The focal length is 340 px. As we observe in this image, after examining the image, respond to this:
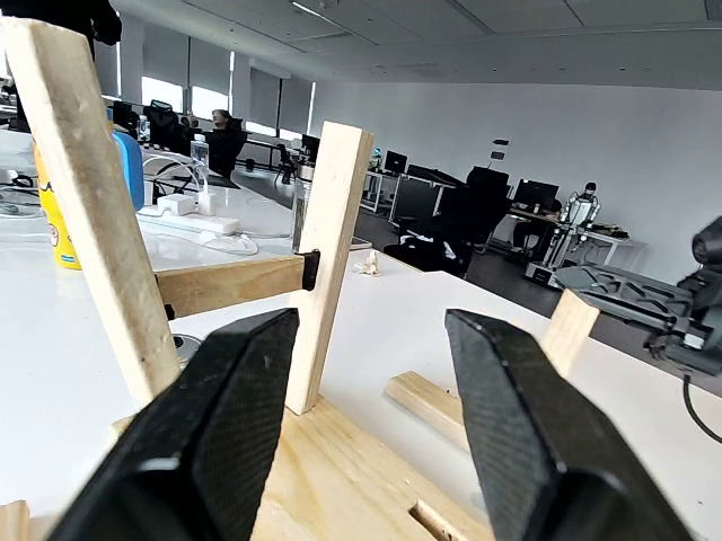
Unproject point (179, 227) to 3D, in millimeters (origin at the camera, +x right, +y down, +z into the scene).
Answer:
(-384, -138, 697)

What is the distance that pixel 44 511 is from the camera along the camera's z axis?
18.6cm

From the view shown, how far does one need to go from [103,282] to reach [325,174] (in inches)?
6.07

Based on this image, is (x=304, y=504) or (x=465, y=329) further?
(x=304, y=504)

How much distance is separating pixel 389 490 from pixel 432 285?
52.4cm

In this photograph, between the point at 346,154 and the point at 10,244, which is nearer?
the point at 346,154

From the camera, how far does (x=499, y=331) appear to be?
7.5 cm

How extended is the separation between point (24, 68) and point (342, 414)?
252 mm

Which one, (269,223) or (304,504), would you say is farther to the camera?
(269,223)

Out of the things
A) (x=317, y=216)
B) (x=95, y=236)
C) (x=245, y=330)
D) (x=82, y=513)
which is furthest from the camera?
(x=317, y=216)

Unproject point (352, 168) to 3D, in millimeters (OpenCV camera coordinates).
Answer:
(-11, -88, 236)

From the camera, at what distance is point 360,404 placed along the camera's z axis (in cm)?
32.6

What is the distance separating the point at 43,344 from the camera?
1.024 feet

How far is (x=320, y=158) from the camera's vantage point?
24.7 centimetres

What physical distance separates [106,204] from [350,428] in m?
0.207

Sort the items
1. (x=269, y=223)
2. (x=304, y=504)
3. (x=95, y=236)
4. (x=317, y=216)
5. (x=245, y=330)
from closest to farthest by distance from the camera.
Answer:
(x=245, y=330), (x=95, y=236), (x=304, y=504), (x=317, y=216), (x=269, y=223)

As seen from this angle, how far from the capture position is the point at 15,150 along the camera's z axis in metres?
0.966

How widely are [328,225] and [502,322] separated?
7.28 inches

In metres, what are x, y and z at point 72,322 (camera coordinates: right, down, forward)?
(-0.304, 0.029, 0.351)

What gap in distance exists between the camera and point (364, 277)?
673 mm

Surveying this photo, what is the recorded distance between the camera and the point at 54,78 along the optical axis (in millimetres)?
107

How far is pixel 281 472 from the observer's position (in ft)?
0.702

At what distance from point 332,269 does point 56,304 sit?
1.123ft
